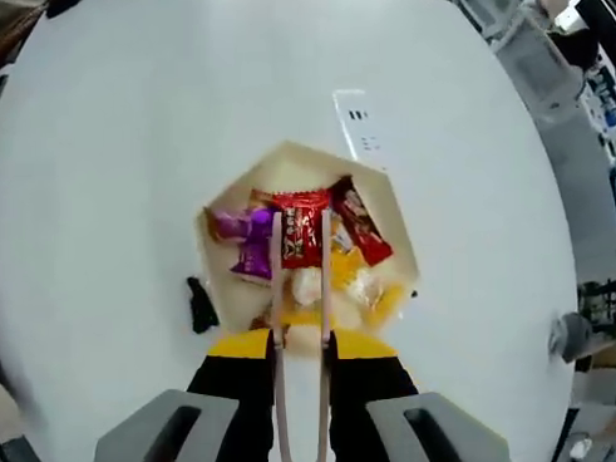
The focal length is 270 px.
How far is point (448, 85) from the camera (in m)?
0.401
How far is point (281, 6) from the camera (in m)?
0.356
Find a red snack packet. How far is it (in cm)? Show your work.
Position in the image: (346, 201)
Opposite edges: (336, 183), (380, 260)
Span in the image = sqrt((380 - 336)**2 + (260 - 183)**2) = 89 px
Actual span ~ 9.2 cm
Distance = focal length * actual span / span in the image = 270 * 9.2 / 89 = 27.9 cm
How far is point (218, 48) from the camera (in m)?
0.303
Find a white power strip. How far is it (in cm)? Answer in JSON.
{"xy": [358, 117], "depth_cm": 32.1}
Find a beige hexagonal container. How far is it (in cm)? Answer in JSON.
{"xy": [294, 167], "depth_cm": 26.6}
